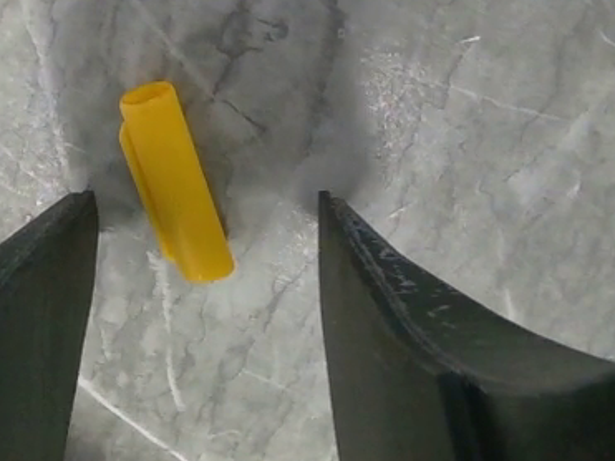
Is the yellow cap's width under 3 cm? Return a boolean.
True
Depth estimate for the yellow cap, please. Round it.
14 cm.
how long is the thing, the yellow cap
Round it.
4 cm.
